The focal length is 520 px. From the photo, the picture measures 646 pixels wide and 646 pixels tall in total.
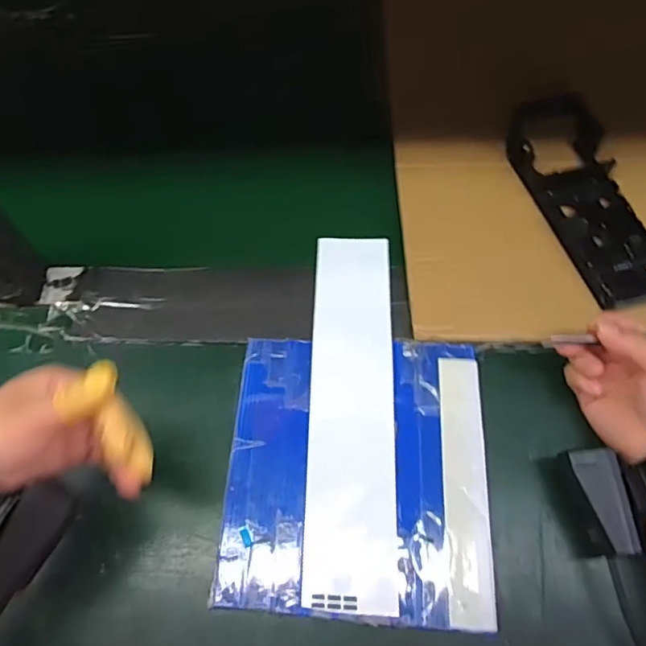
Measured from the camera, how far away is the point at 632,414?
38.2cm

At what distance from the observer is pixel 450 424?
415 millimetres

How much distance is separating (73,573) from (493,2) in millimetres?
683

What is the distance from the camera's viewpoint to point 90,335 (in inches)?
18.20

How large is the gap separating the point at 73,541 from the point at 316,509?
0.609 ft

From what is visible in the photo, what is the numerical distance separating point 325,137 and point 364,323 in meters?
0.35

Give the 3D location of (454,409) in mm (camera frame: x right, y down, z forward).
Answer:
(104, 68, 421)

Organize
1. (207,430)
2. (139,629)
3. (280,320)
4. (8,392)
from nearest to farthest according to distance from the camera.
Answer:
(8,392)
(139,629)
(207,430)
(280,320)

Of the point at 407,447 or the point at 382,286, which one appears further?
the point at 382,286

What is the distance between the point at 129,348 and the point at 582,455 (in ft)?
1.20

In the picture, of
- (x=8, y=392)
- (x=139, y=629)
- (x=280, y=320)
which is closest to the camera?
(x=8, y=392)

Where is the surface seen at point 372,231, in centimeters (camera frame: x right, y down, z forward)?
(4.8, -9.0, 51.4)

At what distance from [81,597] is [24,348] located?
0.710 feet

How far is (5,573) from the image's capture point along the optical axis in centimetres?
30.2

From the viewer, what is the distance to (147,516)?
0.39m

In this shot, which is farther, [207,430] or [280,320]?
[280,320]

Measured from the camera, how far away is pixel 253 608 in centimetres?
35.7

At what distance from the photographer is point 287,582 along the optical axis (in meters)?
0.36

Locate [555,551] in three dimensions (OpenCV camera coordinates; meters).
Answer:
(0.166, 0.163, 0.382)

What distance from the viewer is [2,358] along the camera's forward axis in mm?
452

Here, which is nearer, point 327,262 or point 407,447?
point 407,447

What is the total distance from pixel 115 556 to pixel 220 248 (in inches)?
11.59

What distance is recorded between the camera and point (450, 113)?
61.6 cm
